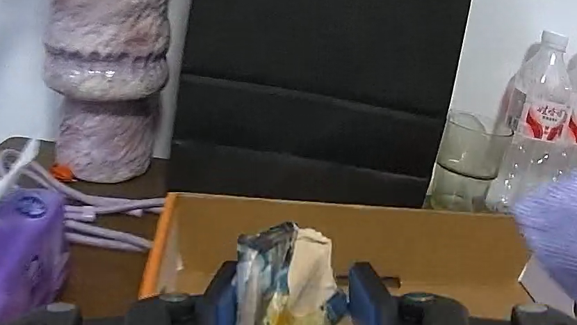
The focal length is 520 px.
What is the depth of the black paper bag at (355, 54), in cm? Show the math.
True span ≈ 25.3 cm
Edge pixels: (186, 24), (457, 72)
Apparent span = √((457 - 186)² + (72 - 24)²) = 275 px
Depth = focal length × true span / apparent span = 520 × 25.3 / 275 = 47.8 cm
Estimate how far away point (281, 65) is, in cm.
47.5
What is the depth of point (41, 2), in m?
0.56
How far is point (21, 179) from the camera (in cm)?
46.3
